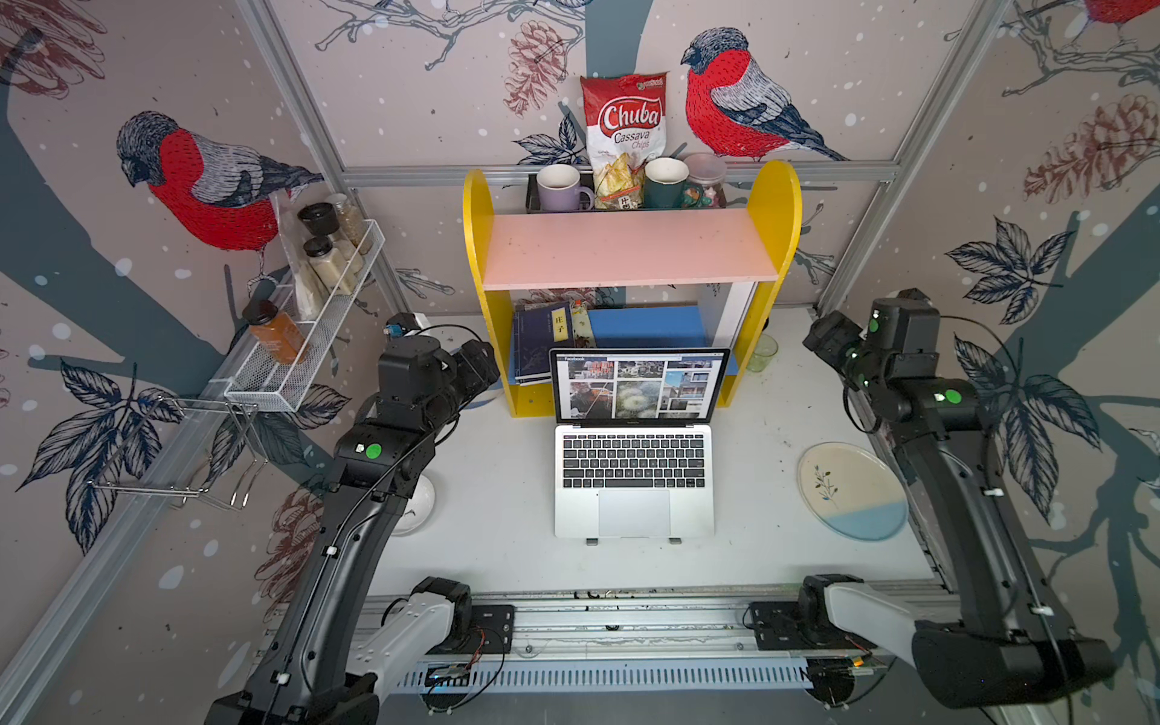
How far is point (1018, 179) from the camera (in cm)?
69.3
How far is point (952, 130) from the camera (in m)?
0.837
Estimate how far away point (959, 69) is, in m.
0.783
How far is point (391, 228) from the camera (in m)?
1.068
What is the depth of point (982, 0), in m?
0.727
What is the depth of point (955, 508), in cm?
42.5
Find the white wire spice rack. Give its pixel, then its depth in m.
(270, 373), 0.711 m
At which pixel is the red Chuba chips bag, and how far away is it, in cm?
(624, 114), 79.4 cm
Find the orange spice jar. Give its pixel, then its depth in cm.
(272, 328), 66.3 cm
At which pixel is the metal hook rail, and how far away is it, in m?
(183, 450), 0.568 m
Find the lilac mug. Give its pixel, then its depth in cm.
(559, 189), 82.4 cm
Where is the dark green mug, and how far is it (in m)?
(664, 182), 0.809 m
